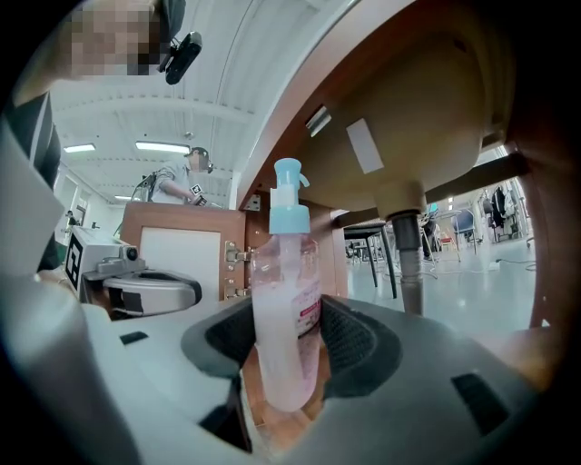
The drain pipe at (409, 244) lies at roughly 15.1 cm from the camera.
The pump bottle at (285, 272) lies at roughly 7.4 cm from the camera.
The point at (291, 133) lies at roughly 11.3 cm from the camera.
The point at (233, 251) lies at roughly 28.5 cm from the camera.
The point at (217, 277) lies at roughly 26.2 cm from the camera.
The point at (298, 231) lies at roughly 7.9 cm from the camera.
